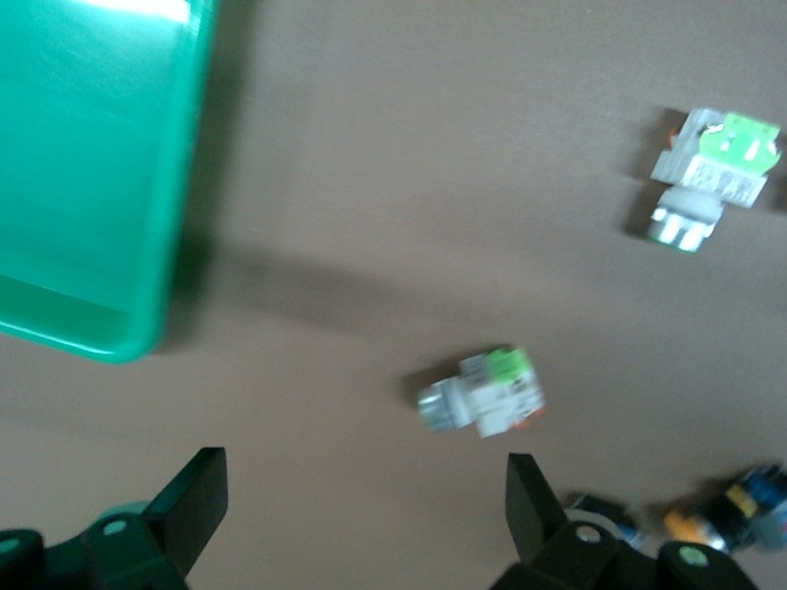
the green tray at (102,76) forward offset from the jaw tips along the tool axis	7.6 cm
lateral and vertical gripper move to the green tray	Left: 13.1 cm, up: 16.3 cm
